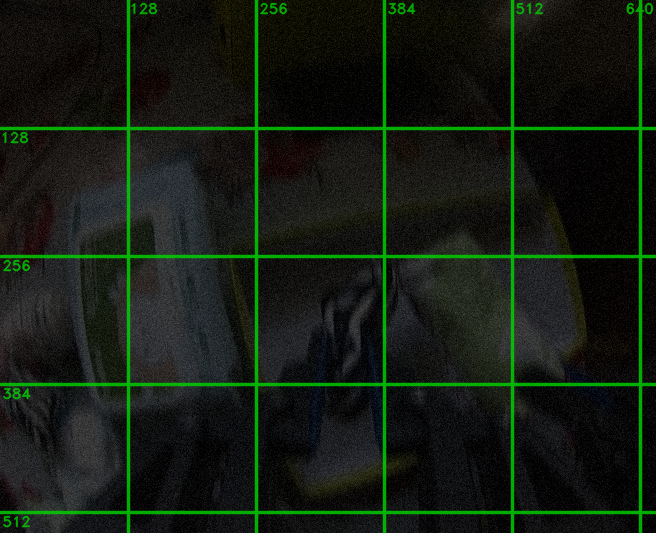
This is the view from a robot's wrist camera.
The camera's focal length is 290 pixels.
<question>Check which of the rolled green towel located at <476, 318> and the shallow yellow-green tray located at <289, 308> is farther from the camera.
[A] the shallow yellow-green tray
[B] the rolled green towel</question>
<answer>A</answer>
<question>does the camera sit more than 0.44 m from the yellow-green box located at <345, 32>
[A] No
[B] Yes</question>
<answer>A</answer>
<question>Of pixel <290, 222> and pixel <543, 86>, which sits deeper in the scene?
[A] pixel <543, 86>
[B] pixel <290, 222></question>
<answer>A</answer>
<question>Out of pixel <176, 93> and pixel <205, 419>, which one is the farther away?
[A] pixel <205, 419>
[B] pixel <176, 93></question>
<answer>B</answer>
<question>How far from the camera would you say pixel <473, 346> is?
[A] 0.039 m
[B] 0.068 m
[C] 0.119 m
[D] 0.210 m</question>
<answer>C</answer>
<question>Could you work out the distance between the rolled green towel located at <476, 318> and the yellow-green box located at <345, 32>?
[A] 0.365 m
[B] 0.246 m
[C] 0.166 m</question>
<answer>B</answer>
